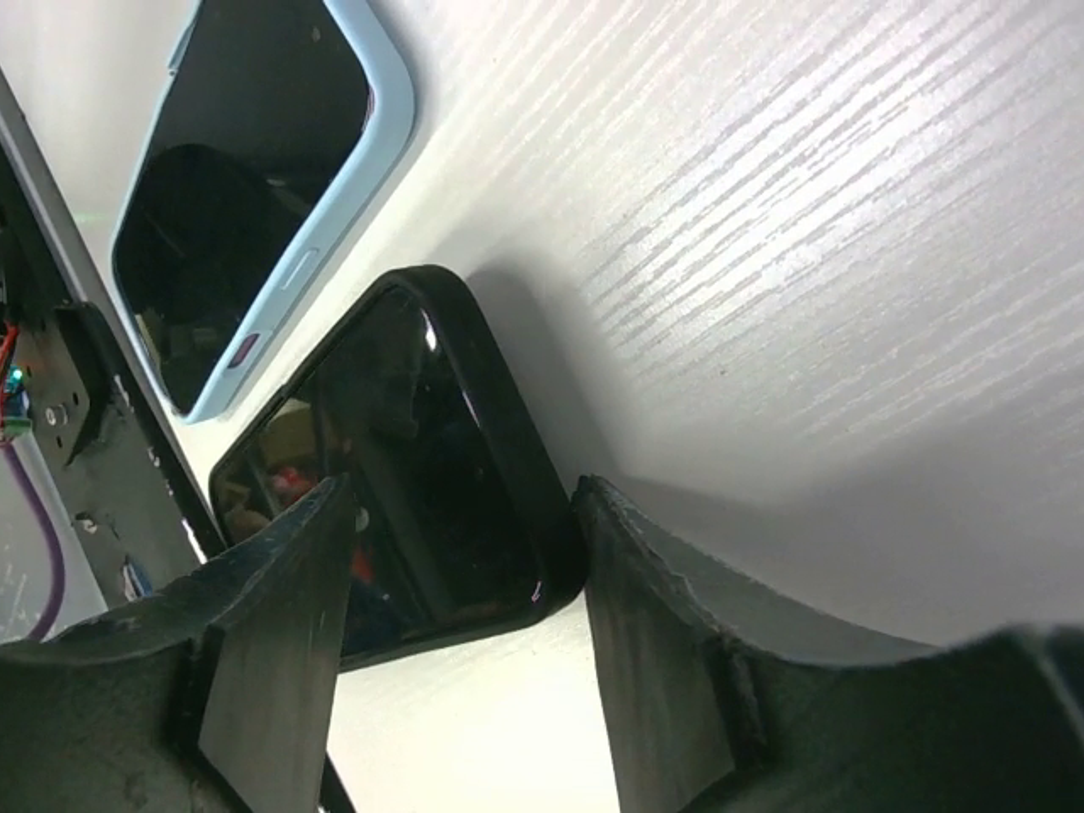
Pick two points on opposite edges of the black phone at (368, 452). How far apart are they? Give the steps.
Actual size ≈ 7.8 cm
Opposite edges: (318, 346), (458, 643)
Apparent size = √((458 - 318)² + (643 - 346)²) = 328 px
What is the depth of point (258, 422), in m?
0.21
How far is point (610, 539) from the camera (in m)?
0.11
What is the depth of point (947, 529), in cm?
10.8
